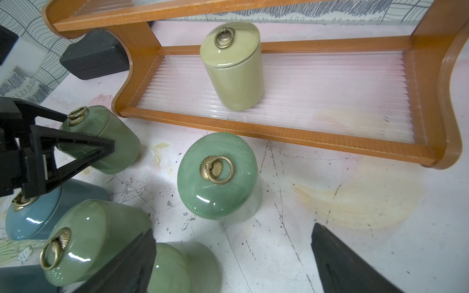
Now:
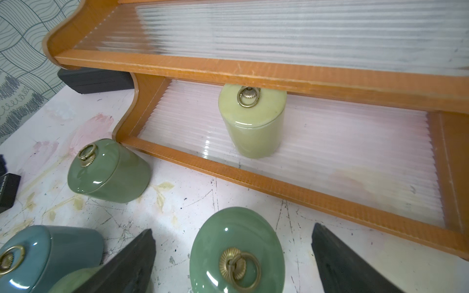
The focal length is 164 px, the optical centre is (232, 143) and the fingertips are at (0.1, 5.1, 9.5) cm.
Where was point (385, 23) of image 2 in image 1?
out of view
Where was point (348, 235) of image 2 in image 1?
[326, 164]
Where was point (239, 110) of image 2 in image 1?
[217, 52]
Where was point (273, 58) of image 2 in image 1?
out of view
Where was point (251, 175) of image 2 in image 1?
[237, 123]
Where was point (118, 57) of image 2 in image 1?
[107, 13]
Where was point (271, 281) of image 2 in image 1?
[243, 177]
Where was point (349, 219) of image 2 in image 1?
[324, 147]
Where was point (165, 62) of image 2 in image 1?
[146, 8]
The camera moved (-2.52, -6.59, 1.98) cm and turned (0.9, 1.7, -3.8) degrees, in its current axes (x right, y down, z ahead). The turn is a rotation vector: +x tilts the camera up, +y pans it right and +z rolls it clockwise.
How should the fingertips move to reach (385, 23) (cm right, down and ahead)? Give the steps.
Same point in image 1: out of view, so can't triangulate
Estimated depth ≈ 12.8 cm
Right of the camera ≈ 12.0 cm
Down from the camera ≈ -8.8 cm
Offset = (right, down, depth) − fingertips = (12.0, -8.8, 12.8) − (0.1, 5.1, 9.5) = (11.9, -13.9, 3.3) cm
Between the fingers? no
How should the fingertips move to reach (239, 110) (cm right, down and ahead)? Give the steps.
Same point in image 1: (217, 52)
Lens distortion: small, but non-square pixels can throw off triangulation
Estimated depth ≈ 17.7 cm
Right of the camera ≈ 0.8 cm
Down from the camera ≈ -3.4 cm
Offset = (right, down, depth) − fingertips = (0.8, -3.4, 17.7) − (0.1, 5.1, 9.5) = (0.7, -8.5, 8.2) cm
Between the fingers? no
